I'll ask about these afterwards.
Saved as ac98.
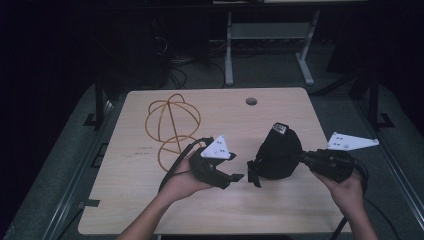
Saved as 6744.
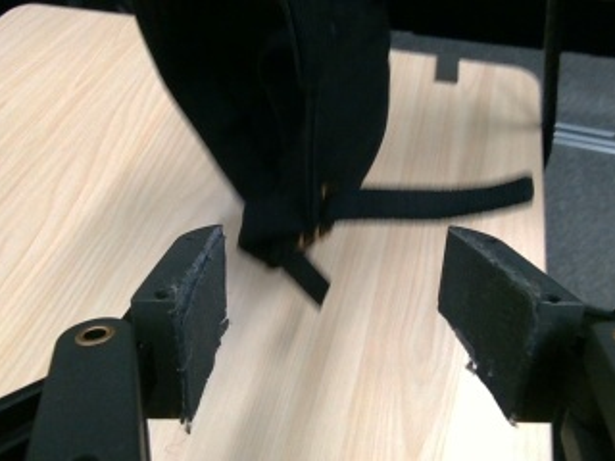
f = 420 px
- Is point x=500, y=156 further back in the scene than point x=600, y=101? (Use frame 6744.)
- nope
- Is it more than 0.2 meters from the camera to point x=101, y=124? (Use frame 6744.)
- yep
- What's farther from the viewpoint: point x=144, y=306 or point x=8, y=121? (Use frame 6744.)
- Point x=8, y=121 is further away.
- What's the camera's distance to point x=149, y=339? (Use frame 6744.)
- Its depth is about 0.071 meters.
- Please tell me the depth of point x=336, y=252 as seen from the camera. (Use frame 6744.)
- Roughly 0.291 meters from the viewpoint.
